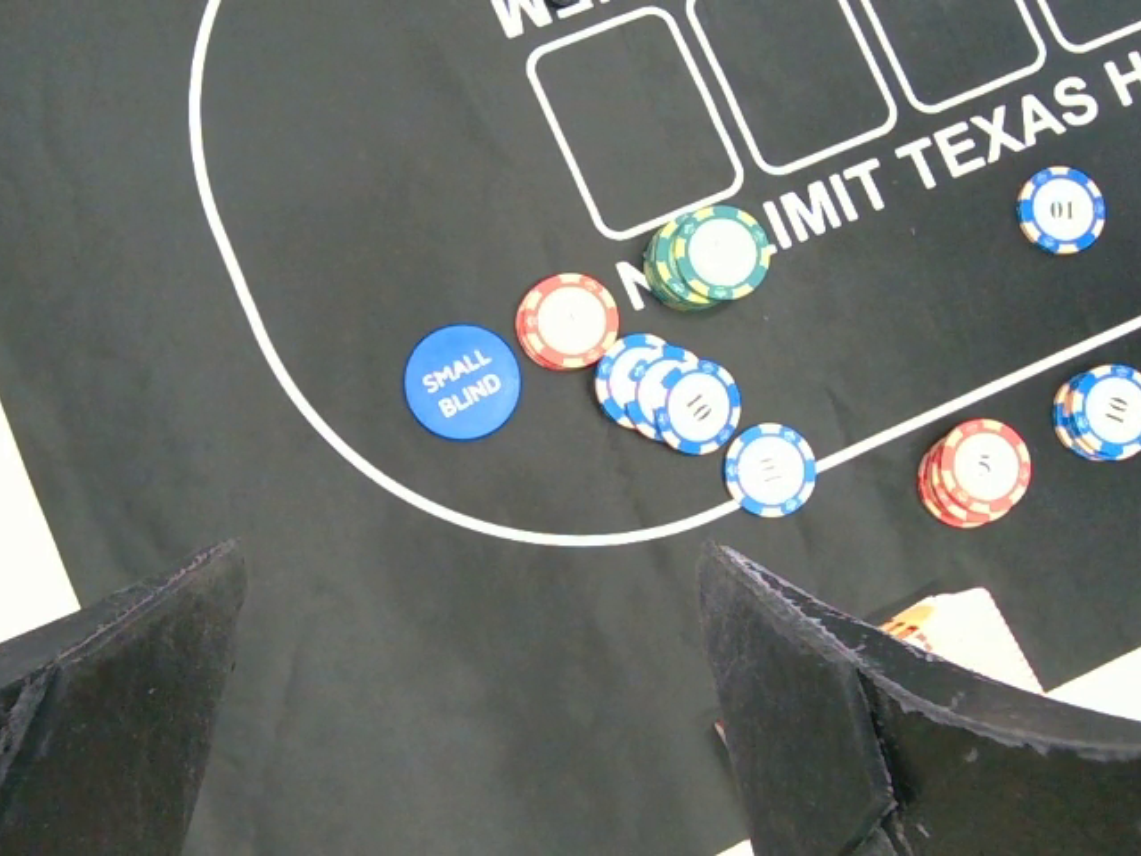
depth reading for the red chip - 12.6 inches.
required jaw opening for the red chip - 1.7 inches.
